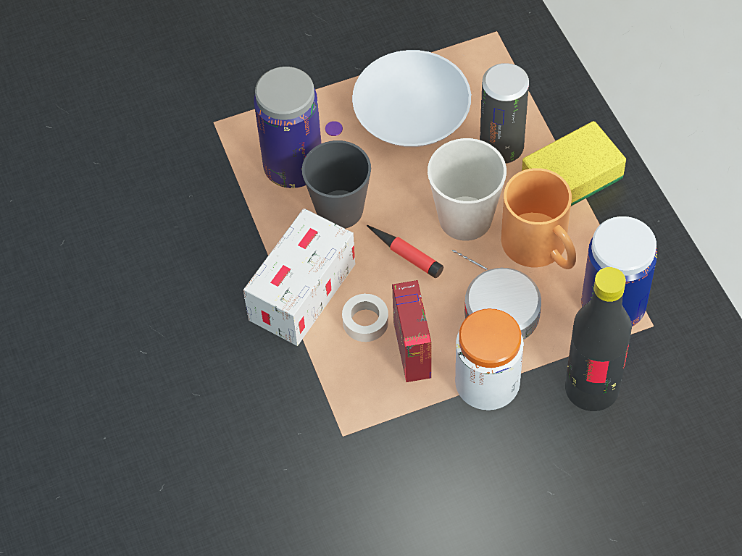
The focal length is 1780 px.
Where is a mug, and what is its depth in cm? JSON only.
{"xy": [537, 205], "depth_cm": 206.1}
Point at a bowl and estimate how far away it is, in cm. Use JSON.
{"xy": [411, 98], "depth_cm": 216.4}
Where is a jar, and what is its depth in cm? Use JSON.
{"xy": [286, 123], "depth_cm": 199.1}
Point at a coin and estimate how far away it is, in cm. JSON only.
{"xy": [333, 128], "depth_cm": 214.8}
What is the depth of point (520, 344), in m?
1.877
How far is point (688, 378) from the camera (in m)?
1.964
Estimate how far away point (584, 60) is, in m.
3.028
